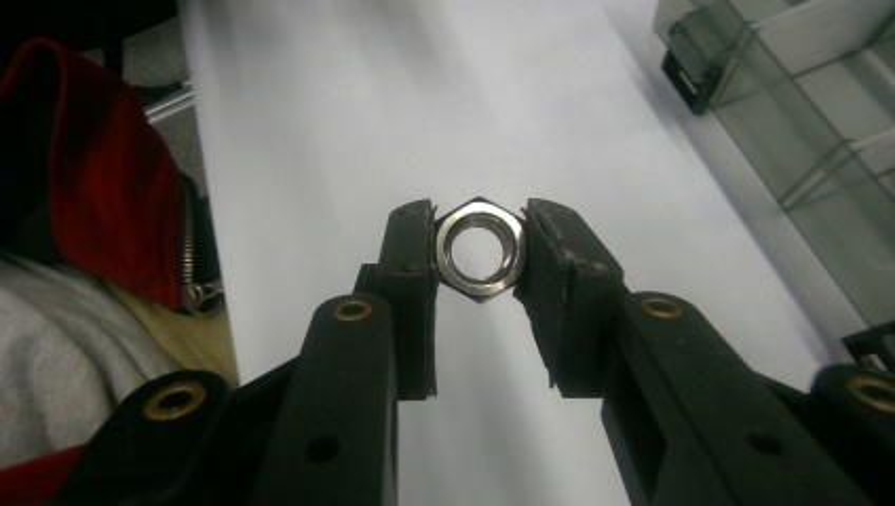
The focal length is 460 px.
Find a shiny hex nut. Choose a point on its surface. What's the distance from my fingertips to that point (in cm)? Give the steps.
Where the fingertips would meet: pixel (483, 279), depth ≈ 11.2 cm
Shiny hex nut: pixel (480, 213), depth ≈ 9.2 cm
Forward = object depth − fingertip depth = 9.2 − 11.2 = -2.0 cm
Right of the fingertips ≈ -0.2 cm
Down from the fingertips ≈ -1.4 cm
Distance = √(forward² + right² + down²) = √((-2.0)² + (-0.2)² + (-1.4)²) = 2.4 cm
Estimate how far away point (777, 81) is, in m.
0.139
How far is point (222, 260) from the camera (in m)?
0.198
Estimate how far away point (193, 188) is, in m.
0.239
